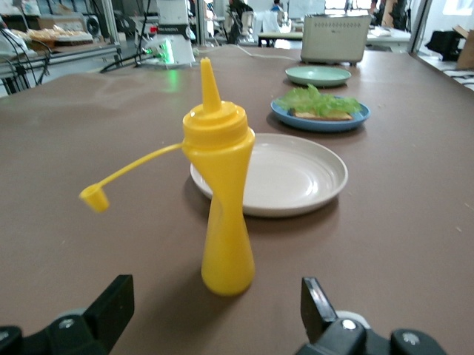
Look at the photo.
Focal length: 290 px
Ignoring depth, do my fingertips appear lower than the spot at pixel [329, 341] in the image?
nope
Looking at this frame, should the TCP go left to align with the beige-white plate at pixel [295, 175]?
nope
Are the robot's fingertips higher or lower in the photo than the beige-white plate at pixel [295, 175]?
lower
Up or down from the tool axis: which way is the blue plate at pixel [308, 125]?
up
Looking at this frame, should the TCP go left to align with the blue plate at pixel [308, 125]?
nope
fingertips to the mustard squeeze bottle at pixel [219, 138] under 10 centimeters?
yep
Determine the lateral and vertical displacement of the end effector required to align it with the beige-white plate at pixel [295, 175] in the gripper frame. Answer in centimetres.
8.8 centimeters to the right; 3.8 centimeters up
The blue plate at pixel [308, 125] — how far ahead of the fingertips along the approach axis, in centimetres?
36.7 centimeters
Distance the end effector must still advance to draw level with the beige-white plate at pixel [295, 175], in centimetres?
22.3 centimeters
